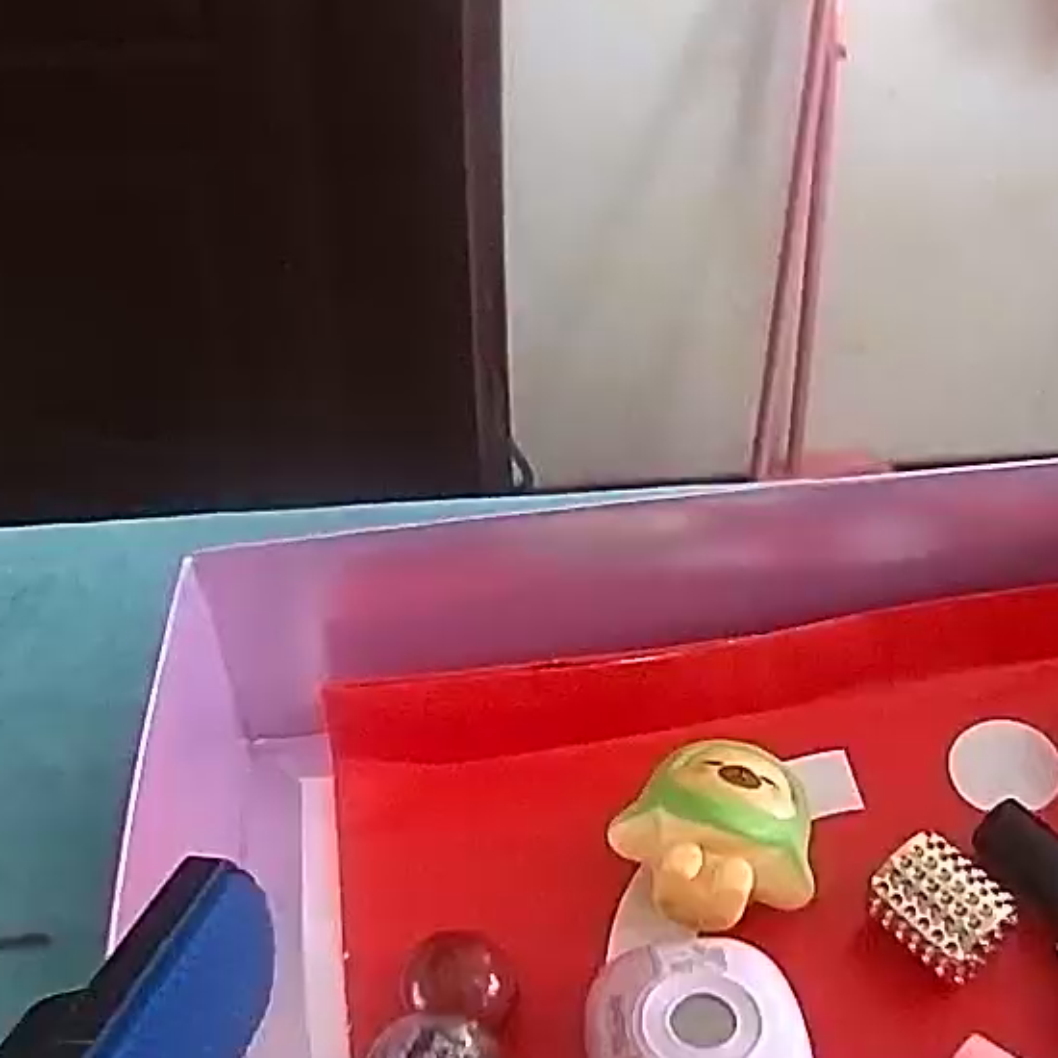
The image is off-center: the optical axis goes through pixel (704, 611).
With axes x forward, y right, z up, give the vector in millimeters that goes from the camera to the green-yellow toy. -> (249, 3, -60)
